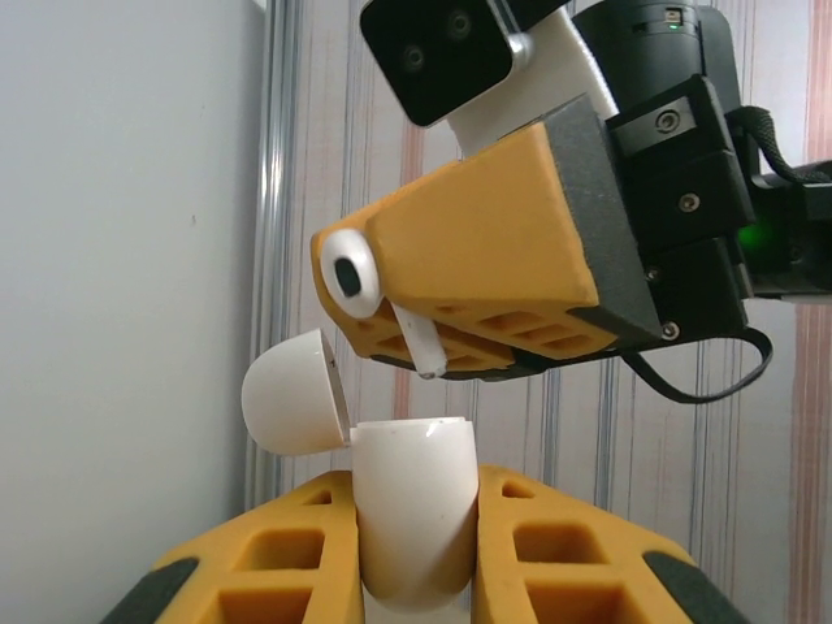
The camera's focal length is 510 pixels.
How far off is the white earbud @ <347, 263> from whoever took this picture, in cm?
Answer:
About 8.9 cm.
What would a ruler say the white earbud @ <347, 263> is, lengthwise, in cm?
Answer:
About 1.6 cm.
